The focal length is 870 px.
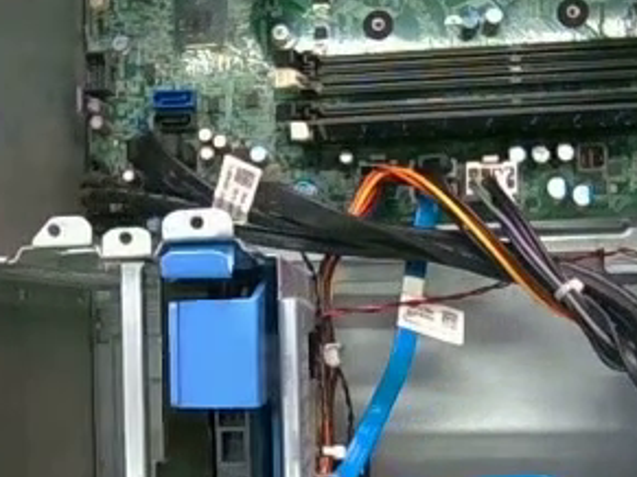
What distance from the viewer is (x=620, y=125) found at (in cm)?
34.3

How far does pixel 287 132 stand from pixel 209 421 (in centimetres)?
16.8

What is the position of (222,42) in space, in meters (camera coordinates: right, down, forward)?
(-0.039, -0.079, 0.361)

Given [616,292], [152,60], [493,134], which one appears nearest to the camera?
[616,292]

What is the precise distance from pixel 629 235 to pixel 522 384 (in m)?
0.072

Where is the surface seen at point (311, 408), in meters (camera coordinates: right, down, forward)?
(-0.002, 0.050, 0.254)

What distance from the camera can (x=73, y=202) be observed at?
0.326 meters

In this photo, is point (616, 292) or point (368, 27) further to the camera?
point (368, 27)

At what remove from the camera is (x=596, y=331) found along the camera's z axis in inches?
10.98

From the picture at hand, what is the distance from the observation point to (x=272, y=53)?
360 mm

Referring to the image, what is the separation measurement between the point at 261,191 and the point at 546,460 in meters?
0.168

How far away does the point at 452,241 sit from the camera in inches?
11.77

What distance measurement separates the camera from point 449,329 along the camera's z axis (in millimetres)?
302

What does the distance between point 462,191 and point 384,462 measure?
117 mm

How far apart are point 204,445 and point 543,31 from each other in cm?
22.4

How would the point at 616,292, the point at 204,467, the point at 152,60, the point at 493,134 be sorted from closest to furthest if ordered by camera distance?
the point at 204,467 < the point at 616,292 < the point at 493,134 < the point at 152,60

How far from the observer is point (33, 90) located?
290 millimetres

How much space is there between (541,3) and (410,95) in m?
0.063

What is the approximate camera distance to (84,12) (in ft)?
1.197

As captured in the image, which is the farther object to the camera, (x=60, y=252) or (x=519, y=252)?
(x=519, y=252)

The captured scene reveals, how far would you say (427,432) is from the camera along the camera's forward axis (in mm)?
357

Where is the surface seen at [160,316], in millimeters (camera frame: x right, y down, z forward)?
(-40, 20, 217)

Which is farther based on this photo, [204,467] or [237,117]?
[237,117]
